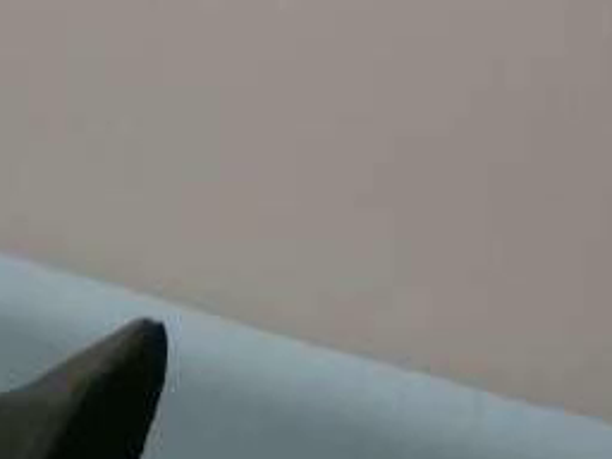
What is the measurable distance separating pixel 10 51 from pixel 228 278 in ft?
0.65

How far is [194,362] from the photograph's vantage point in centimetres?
40.9

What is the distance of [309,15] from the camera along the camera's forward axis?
0.49 m

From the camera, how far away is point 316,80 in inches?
19.36

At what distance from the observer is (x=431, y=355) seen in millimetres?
464

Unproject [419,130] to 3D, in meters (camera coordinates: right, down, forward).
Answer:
(0.069, -0.044, 0.468)

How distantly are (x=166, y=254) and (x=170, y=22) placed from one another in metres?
0.11

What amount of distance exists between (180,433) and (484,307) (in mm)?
183

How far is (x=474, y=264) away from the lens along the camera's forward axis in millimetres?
456

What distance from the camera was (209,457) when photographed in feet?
1.33

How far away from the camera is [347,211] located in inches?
19.07

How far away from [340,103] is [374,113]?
22mm

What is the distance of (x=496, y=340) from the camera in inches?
17.74

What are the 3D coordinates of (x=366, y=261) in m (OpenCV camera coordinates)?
(0.039, 0.015, 0.480)

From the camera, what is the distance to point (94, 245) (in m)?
0.55

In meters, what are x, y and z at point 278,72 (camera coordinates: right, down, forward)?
(-0.015, -0.072, 0.501)

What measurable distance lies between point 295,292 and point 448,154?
0.380 feet

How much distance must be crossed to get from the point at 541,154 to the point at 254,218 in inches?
7.16
